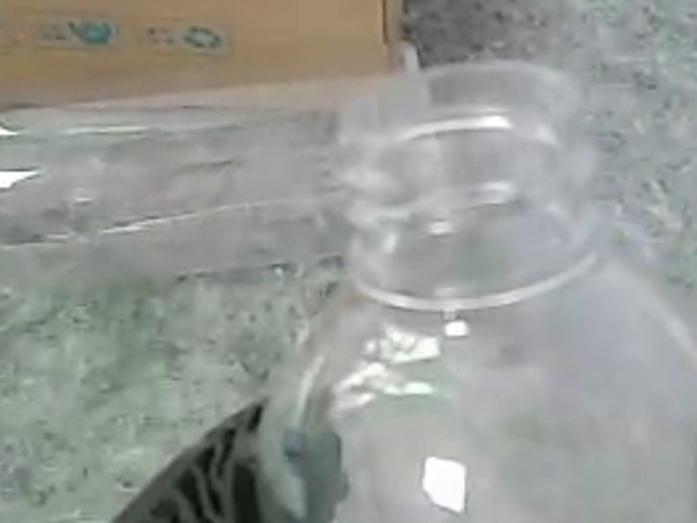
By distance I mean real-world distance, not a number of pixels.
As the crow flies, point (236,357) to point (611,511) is 15.2 cm.
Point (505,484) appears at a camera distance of 11.8 cm.
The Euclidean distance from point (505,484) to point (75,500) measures 15.3 cm.
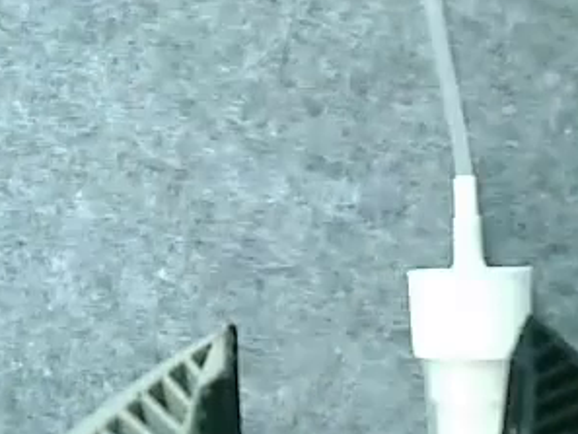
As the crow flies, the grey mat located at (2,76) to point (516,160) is 12.0 cm.
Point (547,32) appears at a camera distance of 16.1 cm.
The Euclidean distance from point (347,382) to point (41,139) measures 9.1 cm.
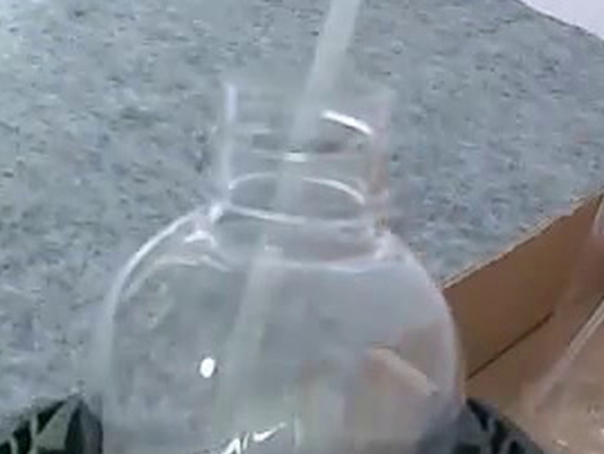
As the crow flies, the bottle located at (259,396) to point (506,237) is 24.3 cm.
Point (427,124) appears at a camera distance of 40.1 cm.
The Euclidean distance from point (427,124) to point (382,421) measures 29.0 cm.
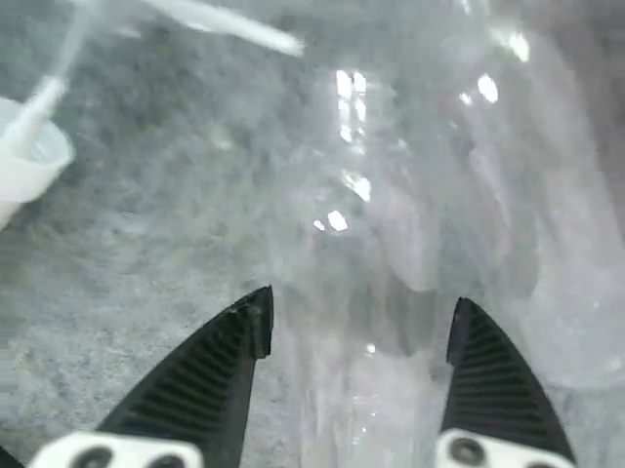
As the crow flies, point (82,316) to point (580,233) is 16.8 cm.
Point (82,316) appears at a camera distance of 14.9 cm.
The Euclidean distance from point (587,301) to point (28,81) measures 18.9 cm.
